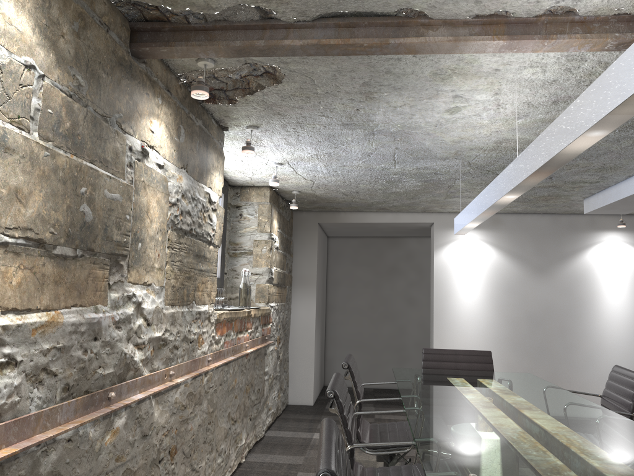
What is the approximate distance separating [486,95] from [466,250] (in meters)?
3.60

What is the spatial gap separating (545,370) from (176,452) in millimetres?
4487

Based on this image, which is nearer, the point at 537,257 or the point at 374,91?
the point at 374,91

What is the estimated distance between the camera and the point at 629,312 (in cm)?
579

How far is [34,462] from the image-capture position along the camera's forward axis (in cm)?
147

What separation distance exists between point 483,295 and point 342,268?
2138 millimetres

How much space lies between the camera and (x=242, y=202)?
16.1ft

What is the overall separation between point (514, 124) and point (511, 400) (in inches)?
58.1

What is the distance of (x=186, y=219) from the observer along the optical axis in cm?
261

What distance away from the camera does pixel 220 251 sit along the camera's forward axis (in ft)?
15.1

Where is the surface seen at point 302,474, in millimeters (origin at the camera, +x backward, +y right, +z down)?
(-3645, -97, 1568)

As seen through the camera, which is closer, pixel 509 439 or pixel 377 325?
pixel 509 439

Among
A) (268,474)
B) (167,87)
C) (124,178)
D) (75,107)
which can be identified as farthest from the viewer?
(268,474)

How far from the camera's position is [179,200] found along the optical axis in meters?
2.50

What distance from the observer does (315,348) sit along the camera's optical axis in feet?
20.2

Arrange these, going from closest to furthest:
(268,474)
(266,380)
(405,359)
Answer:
(268,474) < (266,380) < (405,359)

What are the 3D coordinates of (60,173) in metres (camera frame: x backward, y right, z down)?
(-1.56, -0.73, -0.18)

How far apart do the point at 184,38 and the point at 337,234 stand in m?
5.36

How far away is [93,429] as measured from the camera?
1.78 m

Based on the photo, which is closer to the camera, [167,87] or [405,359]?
[167,87]

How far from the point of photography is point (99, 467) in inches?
71.8

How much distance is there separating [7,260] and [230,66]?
4.45ft

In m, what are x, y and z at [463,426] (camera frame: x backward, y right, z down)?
(-2.03, 0.54, 0.69)
